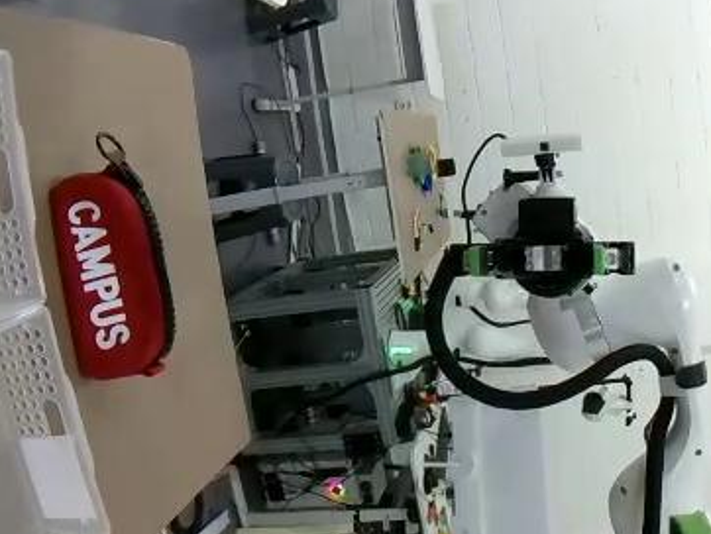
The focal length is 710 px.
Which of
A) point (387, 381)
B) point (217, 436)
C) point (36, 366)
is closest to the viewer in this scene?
point (36, 366)

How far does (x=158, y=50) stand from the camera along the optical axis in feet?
3.01

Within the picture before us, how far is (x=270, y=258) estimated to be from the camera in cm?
348.8

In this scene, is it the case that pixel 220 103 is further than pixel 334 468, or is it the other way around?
pixel 220 103

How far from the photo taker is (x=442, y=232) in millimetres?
3081

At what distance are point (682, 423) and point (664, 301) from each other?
0.14 metres

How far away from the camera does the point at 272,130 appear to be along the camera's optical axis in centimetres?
378.2

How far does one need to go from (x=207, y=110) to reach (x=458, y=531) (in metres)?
2.02

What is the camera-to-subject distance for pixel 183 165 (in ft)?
3.18

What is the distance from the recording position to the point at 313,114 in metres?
4.32

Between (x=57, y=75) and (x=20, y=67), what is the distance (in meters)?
0.07

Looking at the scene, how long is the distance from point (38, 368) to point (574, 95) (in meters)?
3.90

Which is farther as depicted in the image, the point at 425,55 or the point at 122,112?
the point at 425,55

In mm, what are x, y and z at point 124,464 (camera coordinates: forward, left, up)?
(748, 262, -211)

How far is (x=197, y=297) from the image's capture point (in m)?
0.97

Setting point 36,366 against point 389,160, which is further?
point 389,160

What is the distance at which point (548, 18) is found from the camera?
12.916 ft

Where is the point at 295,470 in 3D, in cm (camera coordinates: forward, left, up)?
(302.8, 27.5, -87.8)

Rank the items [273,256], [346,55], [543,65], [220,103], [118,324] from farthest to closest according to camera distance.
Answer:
[346,55], [543,65], [273,256], [220,103], [118,324]

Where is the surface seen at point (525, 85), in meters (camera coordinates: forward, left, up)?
(4.053, -0.973, 1.091)

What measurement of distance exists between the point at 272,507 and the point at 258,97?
197.6 centimetres

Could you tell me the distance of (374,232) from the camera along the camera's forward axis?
4608 mm

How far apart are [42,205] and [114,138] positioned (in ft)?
0.39
